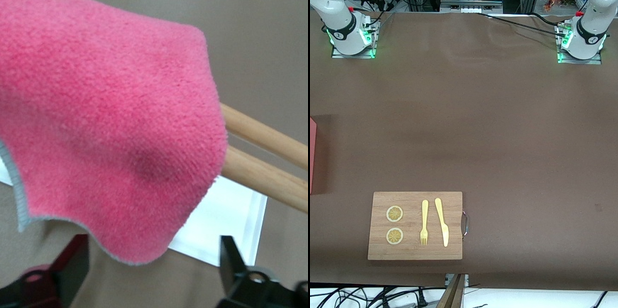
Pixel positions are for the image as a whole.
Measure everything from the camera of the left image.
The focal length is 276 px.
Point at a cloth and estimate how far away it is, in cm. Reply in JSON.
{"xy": [99, 109], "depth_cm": 10.3}
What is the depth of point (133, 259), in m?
0.149
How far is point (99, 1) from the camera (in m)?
0.297
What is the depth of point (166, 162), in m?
0.109
